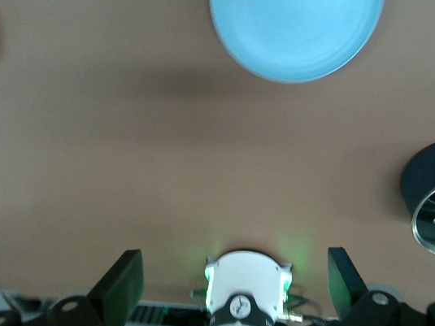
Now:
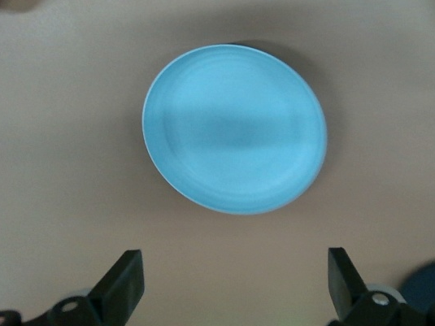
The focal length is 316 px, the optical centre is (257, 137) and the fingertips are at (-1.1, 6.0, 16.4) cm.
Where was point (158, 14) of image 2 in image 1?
out of view
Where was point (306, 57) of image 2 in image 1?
out of view
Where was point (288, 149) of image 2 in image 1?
[341, 21]
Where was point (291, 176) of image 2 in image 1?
[338, 49]
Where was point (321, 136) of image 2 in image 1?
[376, 9]
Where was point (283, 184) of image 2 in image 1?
[329, 57]
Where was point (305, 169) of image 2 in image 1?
[351, 42]
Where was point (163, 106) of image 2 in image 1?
out of view
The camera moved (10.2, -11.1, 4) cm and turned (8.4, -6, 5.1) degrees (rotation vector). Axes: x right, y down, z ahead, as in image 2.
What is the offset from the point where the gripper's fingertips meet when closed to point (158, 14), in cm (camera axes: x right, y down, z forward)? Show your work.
In image 1: out of view, so can't triangulate
Depth ≈ 32.2 cm
Right of the camera ≈ -10.2 cm
Down from the camera ≈ -12.7 cm
Offset = (right, down, depth) - fingertips = (-10.2, -12.7, 32.2) - (-1.1, 6.0, 16.4) = (-9.1, -18.7, 15.8) cm
Would closing now pinch that exact spot? no
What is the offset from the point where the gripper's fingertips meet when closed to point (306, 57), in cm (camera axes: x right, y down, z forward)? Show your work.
In image 1: out of view, so can't triangulate
Depth ≈ 32.1 cm
Right of the camera = (x - centre x) × depth / focal length = (306 - 257) × 32.1 / 316 = 5.0 cm
Down from the camera = (y - centre y) × depth / focal length = (57 - 137) × 32.1 / 316 = -8.1 cm
Offset = (right, down, depth) - fingertips = (5.0, -8.1, 32.1) - (-1.1, 6.0, 16.4) = (6.1, -14.1, 15.7) cm
Would closing now pinch that exact spot? no
